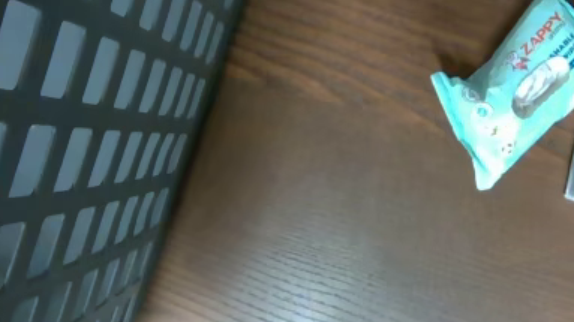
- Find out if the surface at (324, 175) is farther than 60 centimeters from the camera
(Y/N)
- N
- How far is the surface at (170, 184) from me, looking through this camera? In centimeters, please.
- about 33.5 centimeters
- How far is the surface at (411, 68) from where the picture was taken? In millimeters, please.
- about 333 millimeters
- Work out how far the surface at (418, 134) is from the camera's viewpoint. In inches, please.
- about 13.1 inches
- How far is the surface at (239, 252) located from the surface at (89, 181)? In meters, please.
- about 0.157 meters
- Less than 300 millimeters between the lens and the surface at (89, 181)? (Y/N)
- Y
